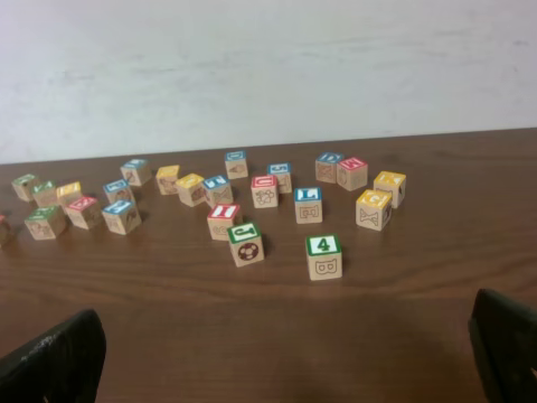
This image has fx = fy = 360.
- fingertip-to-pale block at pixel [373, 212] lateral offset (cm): 10.1 right
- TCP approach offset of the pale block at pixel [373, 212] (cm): 27.4
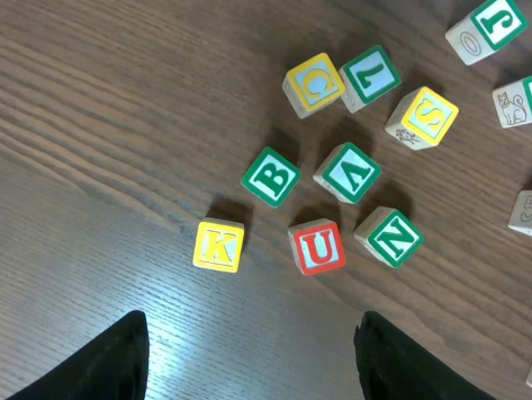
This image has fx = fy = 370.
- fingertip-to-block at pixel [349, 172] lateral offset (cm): 6.5 right
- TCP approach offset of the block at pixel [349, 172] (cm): 15.4
